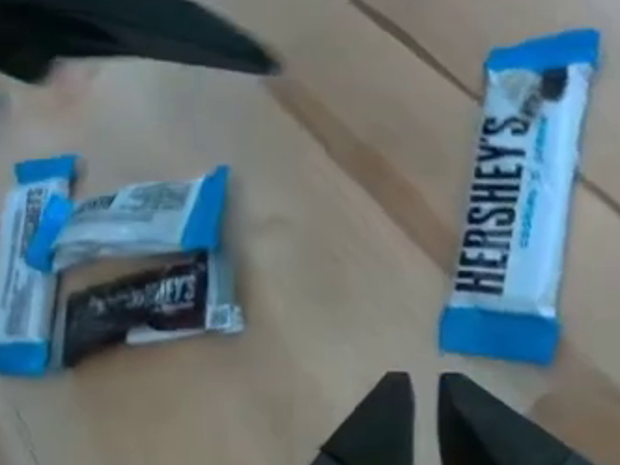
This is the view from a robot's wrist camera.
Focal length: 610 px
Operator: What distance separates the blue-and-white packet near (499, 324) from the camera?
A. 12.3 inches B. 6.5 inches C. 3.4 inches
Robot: B
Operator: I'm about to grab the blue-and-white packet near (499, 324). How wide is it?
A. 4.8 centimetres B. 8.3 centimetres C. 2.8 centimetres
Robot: C
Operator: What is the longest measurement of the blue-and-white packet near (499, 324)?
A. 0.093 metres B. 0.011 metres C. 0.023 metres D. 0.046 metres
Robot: A
